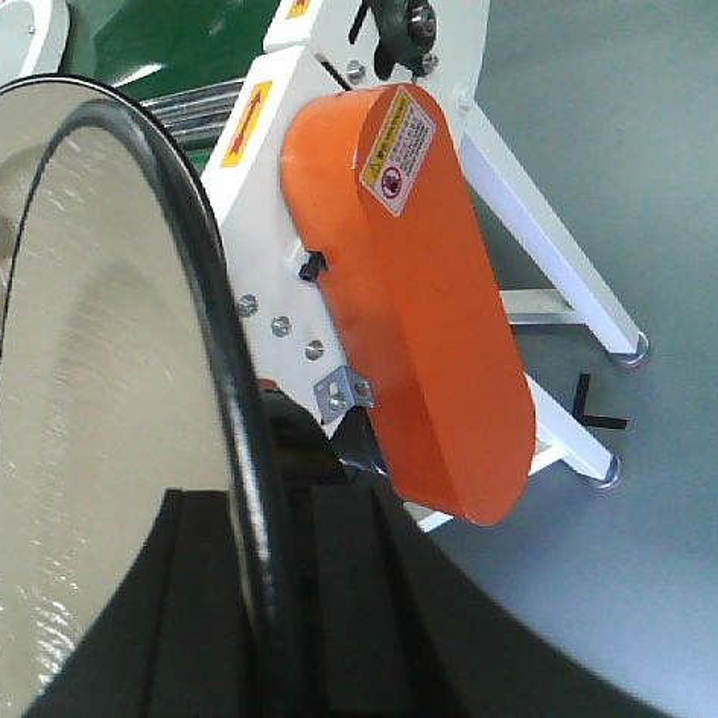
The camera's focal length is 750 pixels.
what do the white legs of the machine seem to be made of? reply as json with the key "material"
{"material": "painted metal"}
what is distance of the orange cover near (x=408, y=291) to the camera
59.0 centimeters.
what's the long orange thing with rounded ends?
it looks like a protective cover on the side of a white machine.
Test: the orange cover near (x=408, y=291) width greater than 20 centimeters? (Y/N)
N.
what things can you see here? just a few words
machine with a guard, white metal frame, warning stickers, bolts, grey floor, gripper parts
